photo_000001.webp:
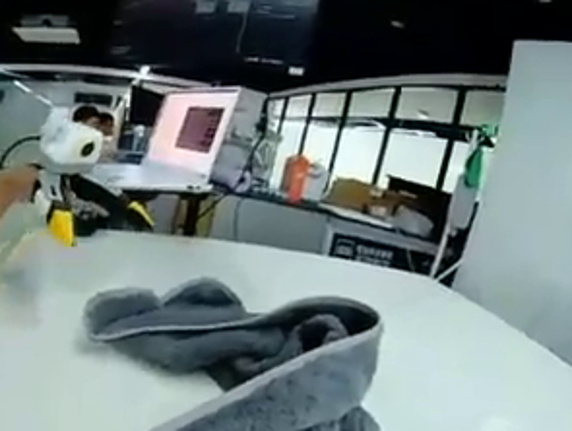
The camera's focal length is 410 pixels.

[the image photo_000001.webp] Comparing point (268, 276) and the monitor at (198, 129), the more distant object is the monitor at (198, 129).
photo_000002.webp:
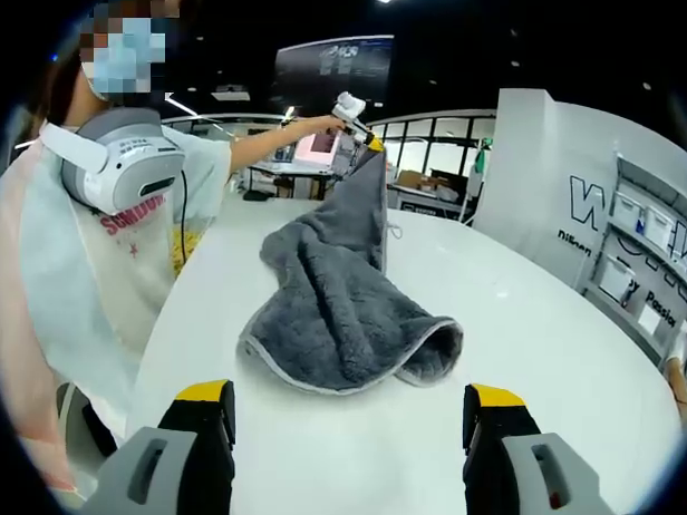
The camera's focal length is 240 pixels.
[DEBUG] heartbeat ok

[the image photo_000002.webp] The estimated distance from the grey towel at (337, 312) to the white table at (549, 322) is 0.447 m.
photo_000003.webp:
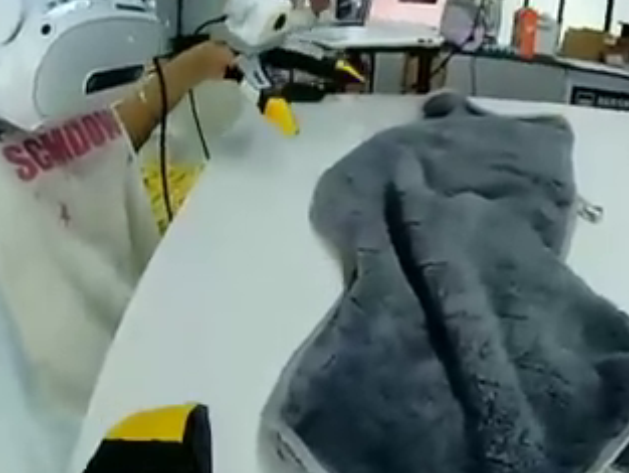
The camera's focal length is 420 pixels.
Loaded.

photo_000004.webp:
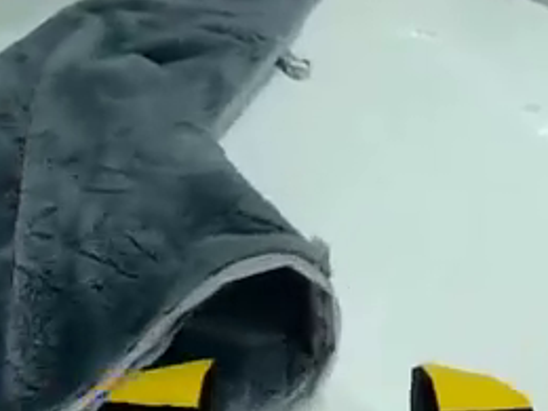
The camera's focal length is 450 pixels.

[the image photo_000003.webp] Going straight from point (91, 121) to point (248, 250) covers 0.170 m.
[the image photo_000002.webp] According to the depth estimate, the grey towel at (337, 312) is 0.236 m from the camera.
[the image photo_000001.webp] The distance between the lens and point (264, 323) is 0.402 m.
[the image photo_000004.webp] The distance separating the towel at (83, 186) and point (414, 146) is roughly 0.212 m.
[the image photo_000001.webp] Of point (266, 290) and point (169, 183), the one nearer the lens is point (266, 290).
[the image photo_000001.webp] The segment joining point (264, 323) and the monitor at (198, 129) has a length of 0.699 m.
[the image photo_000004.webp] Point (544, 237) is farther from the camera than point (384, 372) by 0.061 m.
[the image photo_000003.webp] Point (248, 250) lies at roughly 0.340 m from the camera.
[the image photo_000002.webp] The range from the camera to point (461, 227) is 1.063 m.
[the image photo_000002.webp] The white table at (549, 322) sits 0.332 m from the camera.
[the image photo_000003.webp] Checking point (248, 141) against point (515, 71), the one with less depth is point (248, 141).
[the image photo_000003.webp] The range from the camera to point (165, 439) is 0.092 m.
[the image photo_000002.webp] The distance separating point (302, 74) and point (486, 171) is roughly 2.545 m.
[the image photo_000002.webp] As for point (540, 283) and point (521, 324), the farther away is point (540, 283).
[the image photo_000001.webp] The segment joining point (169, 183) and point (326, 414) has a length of 0.731 m.
